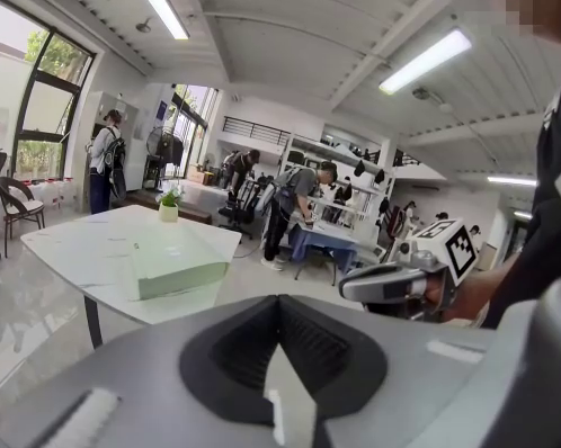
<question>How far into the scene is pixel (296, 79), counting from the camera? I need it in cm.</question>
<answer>about 227.3 cm</answer>
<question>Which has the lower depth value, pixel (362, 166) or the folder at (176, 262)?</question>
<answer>the folder at (176, 262)</answer>
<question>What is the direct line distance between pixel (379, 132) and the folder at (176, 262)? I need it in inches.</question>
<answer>about 151.3 in</answer>
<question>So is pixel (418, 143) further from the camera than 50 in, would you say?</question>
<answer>yes</answer>
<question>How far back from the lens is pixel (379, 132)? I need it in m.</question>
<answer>about 2.848 m</answer>
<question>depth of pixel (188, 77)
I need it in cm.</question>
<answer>about 233.9 cm</answer>
